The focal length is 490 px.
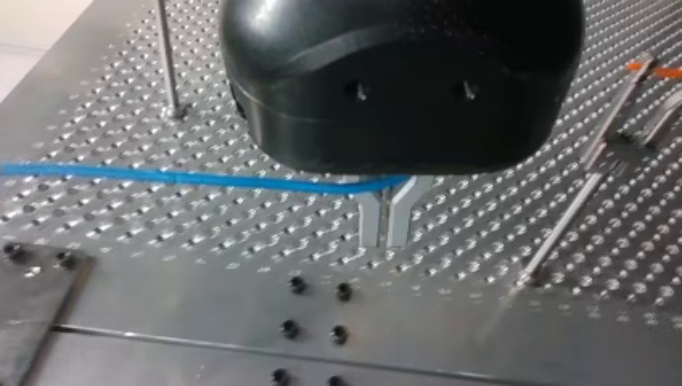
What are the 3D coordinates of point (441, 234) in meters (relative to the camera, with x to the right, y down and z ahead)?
(0.070, 0.022, 0.356)

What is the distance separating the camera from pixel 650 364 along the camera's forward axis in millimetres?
305

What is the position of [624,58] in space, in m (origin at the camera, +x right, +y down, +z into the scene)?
(0.325, -0.169, 0.571)

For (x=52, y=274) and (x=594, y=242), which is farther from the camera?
(x=594, y=242)

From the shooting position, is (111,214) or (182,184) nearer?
(111,214)

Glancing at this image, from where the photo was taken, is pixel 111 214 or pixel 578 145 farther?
pixel 578 145

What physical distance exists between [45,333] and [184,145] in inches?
6.69

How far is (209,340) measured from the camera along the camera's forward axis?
280 millimetres

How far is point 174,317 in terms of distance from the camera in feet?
0.939

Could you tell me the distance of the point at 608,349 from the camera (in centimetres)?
30.9

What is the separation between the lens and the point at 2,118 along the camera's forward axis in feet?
1.241

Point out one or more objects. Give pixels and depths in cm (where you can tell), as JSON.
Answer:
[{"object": "slanted post", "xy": [568, 219], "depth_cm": 29.4}, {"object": "blue cable", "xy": [184, 176]}]

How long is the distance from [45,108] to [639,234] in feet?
1.568

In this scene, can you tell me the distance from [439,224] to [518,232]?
0.203 feet

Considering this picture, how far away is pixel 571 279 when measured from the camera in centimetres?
34.3

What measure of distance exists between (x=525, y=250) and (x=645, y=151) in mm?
126

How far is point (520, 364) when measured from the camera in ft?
0.965

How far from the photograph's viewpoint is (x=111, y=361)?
265 mm
